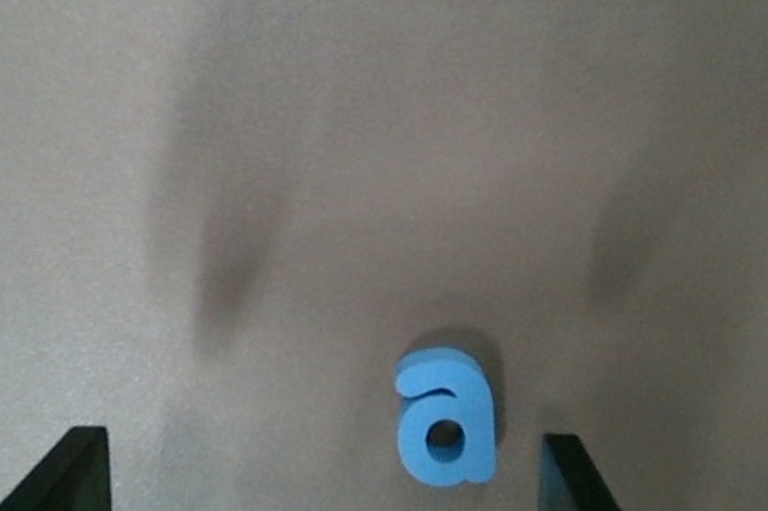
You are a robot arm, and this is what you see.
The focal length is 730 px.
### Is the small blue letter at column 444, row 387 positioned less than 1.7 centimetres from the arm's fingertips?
no

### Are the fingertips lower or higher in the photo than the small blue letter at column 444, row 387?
lower

